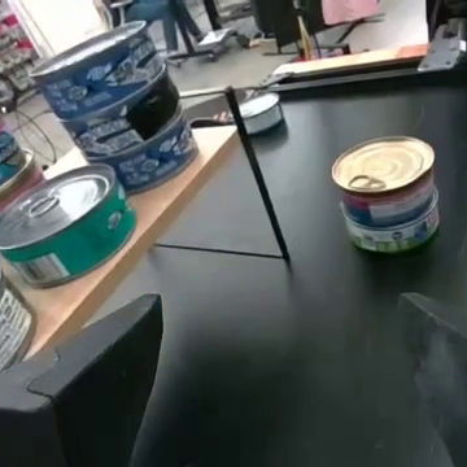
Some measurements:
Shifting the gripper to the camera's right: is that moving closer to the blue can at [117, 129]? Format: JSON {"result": "no"}
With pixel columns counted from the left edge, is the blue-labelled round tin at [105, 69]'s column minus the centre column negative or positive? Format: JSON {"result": "negative"}
